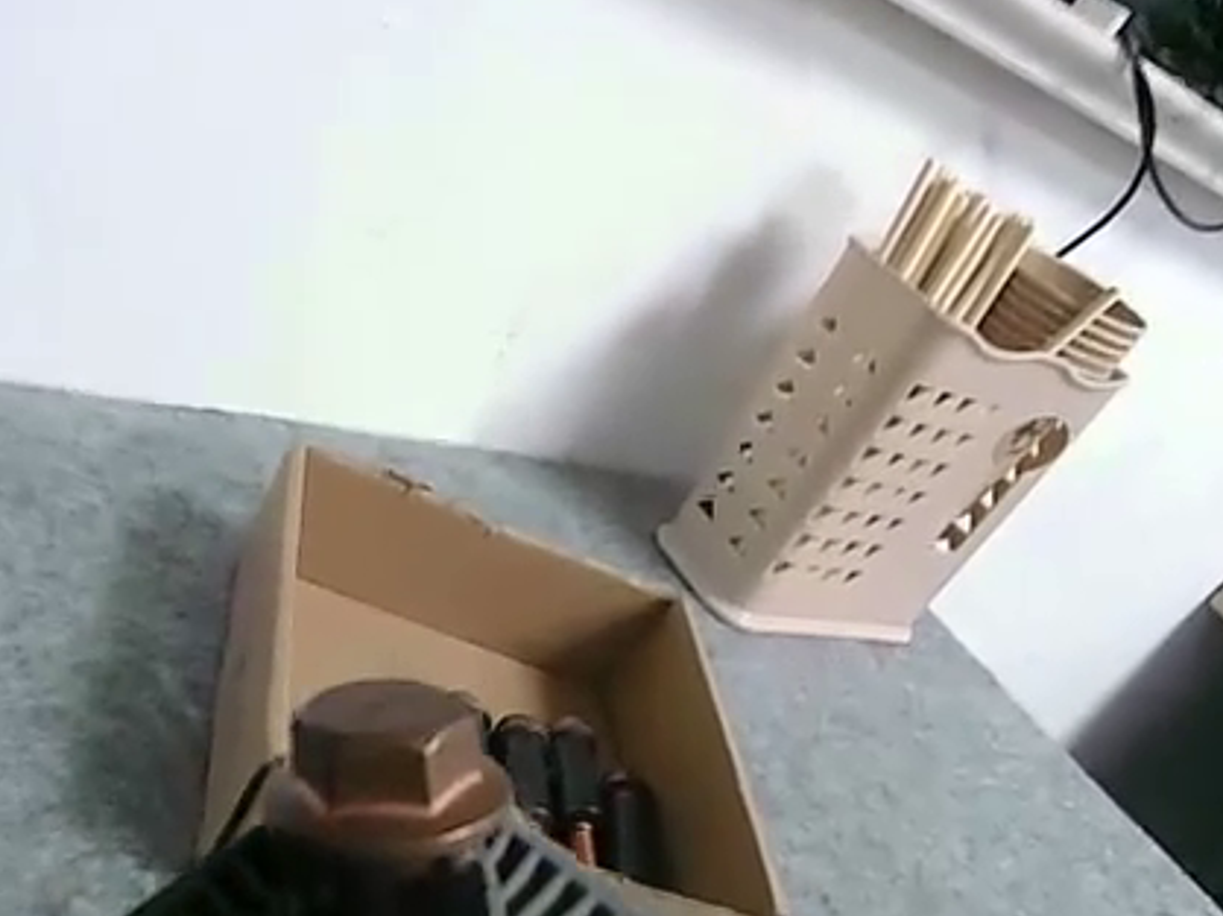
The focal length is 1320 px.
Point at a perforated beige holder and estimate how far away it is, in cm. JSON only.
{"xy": [887, 440], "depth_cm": 53.7}
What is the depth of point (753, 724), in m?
0.533
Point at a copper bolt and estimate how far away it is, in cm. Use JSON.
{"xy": [393, 782], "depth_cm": 10.8}
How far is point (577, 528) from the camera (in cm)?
59.2
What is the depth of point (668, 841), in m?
0.414
